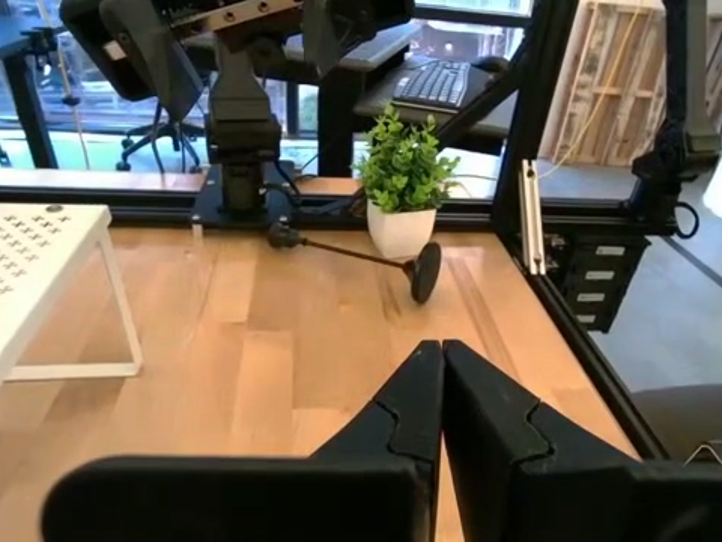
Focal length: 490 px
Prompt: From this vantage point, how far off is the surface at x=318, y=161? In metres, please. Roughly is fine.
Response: 1.05 m

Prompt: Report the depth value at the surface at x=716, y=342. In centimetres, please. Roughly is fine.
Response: 191 cm

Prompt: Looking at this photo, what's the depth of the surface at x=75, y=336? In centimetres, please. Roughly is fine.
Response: 47 cm

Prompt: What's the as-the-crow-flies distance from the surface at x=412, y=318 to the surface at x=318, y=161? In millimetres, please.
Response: 608 mm

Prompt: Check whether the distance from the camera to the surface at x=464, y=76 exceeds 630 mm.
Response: yes

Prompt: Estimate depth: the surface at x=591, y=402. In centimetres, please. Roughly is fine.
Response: 44 cm

